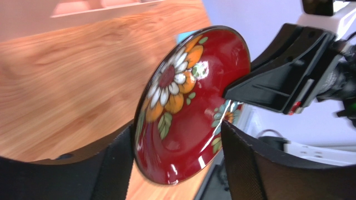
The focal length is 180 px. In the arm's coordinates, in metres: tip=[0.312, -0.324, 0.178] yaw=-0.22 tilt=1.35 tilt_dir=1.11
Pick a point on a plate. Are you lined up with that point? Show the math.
Plate: pixel (184, 108)
Going straight down, the gripper lands at: (168, 127)
Offset right in the picture: about 0.012 m
Offset up in the picture: about 0.019 m
Picture right, in the arm's axes = (cos(yaw), sin(yaw)) = (cos(-0.22), sin(-0.22)) = (0.976, -0.218)
Picture up, in the arm's axes = (-sin(yaw), cos(yaw)) = (0.218, 0.976)
Move = offset right * picture right + offset up * picture up = 0.012 * (0.976, -0.218) + 0.019 * (0.218, 0.976) = (0.016, 0.016) m
Goal = tip + move = (0.312, -0.324) + (0.016, 0.016) = (0.328, -0.308) m
Distance to move = sqrt(0.016^2 + 0.016^2) = 0.023 m
Lined up (within 0.02 m)? 0.023 >= 0.02, so no
